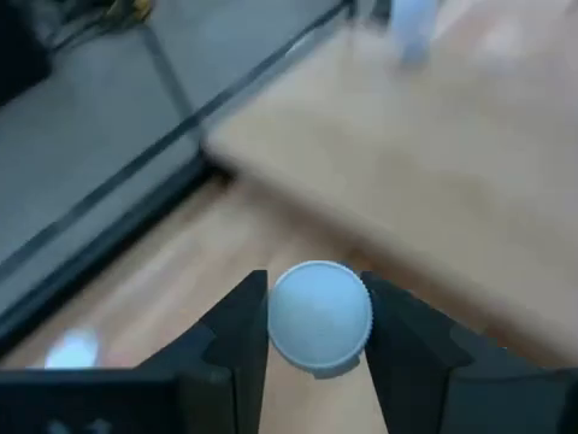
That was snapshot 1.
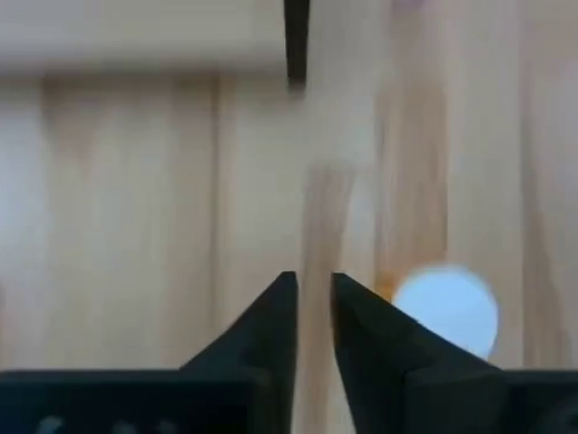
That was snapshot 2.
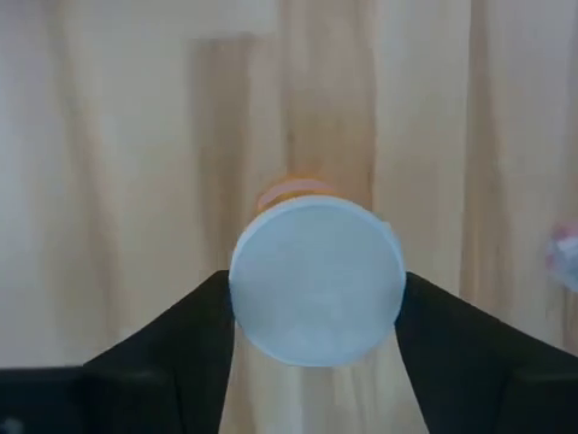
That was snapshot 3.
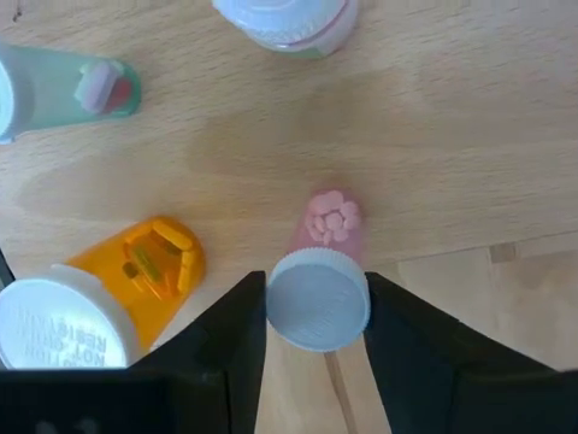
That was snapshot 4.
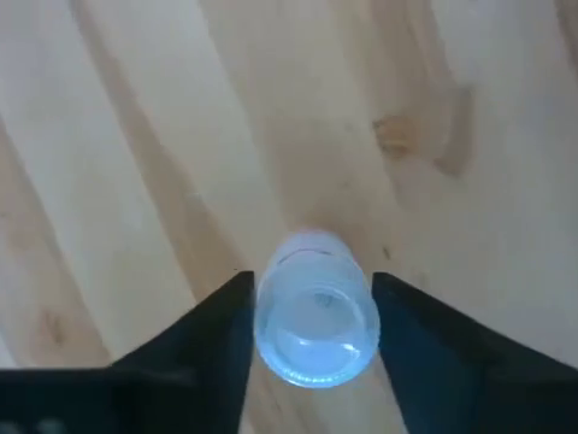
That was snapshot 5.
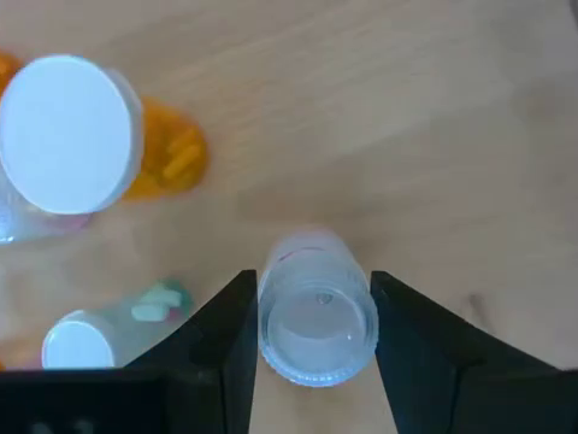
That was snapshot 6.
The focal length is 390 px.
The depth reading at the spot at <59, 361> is 11.7 centimetres.
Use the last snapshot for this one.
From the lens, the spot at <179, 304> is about 17.1 centimetres away.
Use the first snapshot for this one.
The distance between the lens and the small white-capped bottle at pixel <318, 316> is 9.4 centimetres.
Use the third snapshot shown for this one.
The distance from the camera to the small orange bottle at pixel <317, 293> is 9.6 centimetres.
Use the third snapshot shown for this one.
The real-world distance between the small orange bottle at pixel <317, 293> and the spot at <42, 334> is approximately 18.5 centimetres.
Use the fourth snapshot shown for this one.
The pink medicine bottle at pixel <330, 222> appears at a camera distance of 14.2 centimetres.
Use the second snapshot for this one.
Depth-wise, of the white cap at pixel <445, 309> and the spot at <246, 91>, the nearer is the white cap at pixel <445, 309>.
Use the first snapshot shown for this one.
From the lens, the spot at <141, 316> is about 26.0 centimetres away.
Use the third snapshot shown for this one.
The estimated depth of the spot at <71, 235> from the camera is 19.6 centimetres.
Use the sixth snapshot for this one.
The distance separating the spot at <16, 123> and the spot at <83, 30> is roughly 9.2 centimetres.
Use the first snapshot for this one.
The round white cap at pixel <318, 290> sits 9.8 centimetres from the camera.
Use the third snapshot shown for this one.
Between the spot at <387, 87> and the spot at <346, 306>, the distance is 12.8 centimetres.
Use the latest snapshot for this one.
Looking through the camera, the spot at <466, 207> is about 15.4 centimetres away.
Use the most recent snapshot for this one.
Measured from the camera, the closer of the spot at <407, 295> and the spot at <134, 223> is the spot at <407, 295>.
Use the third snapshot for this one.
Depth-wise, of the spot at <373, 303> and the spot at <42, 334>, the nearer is the spot at <373, 303>.
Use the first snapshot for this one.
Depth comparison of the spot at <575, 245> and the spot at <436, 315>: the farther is the spot at <575, 245>.
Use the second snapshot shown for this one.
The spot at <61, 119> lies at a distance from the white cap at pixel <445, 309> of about 25.5 centimetres.
